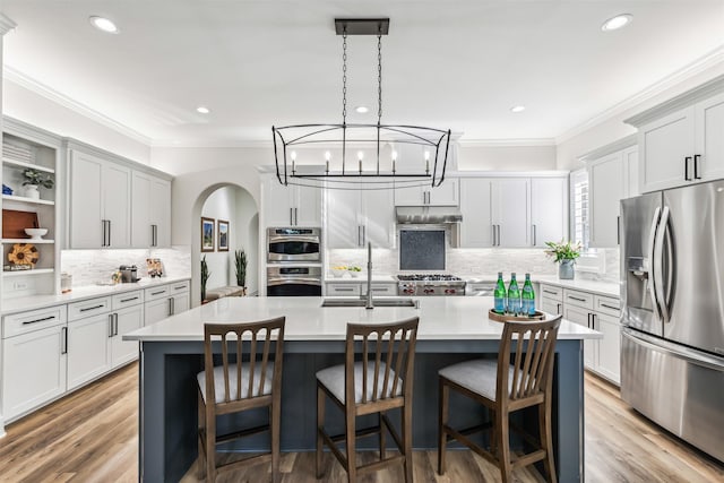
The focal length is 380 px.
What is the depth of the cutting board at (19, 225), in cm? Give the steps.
Edges: (2, 224), (38, 224)
Physical size ~ 31.2 cm
Size in the image = 38 - 2 = 36 px
Depth = focal length * physical size / size in the image = 380 * 31.2 / 36 = 329.3 cm
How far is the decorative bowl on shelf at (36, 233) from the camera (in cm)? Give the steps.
Edges: (24, 231), (47, 231)
Physical size ~ 20.9 cm
Size in the image = 47 - 24 = 23 px
Depth = focal length * physical size / size in the image = 380 * 20.9 / 23 = 345.3 cm
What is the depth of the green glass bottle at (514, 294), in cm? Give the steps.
Edges: (514, 272), (514, 314)
Physical size ~ 26.3 cm
Size in the image = 314 - 272 = 42 px
Depth = focal length * physical size / size in the image = 380 * 26.3 / 42 = 238.0 cm
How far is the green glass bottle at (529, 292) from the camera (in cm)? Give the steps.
Edges: (528, 273), (528, 316)
Physical size ~ 25.9 cm
Size in the image = 316 - 273 = 43 px
Depth = focal length * physical size / size in the image = 380 * 25.9 / 43 = 228.9 cm
